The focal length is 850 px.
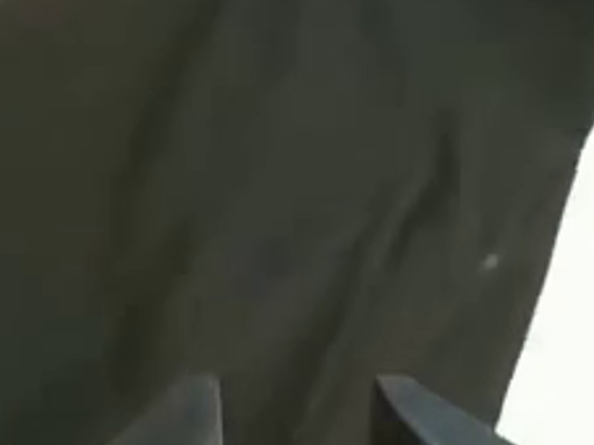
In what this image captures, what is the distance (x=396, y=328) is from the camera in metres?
0.332

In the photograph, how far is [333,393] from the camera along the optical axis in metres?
0.299

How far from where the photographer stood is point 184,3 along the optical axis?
0.326 meters

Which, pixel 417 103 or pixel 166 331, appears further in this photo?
pixel 417 103

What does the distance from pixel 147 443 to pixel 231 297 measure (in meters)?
0.207

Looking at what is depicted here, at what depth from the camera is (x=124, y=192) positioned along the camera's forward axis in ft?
0.915

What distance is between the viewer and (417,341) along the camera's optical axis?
0.337m

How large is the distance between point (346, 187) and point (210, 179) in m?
0.063

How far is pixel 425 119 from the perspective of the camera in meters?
0.383

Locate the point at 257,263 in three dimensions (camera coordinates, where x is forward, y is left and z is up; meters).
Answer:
(0.301, 0.015, -0.015)

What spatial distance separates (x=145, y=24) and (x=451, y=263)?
15.9 cm

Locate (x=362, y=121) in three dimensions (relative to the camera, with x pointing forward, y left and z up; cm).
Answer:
(35.9, -2.6, 4.1)

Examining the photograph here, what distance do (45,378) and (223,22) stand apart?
0.525ft

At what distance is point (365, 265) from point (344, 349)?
36 mm

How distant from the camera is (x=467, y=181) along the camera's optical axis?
38.5 centimetres

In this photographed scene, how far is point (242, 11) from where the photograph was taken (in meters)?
0.340

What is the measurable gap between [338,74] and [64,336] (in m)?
0.172

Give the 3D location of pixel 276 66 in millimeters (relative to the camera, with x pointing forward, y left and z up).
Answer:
(341, 9, 61)

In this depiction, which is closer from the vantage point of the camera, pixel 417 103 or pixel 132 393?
pixel 132 393

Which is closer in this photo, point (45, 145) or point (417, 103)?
point (45, 145)

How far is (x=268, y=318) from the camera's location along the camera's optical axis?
294 mm
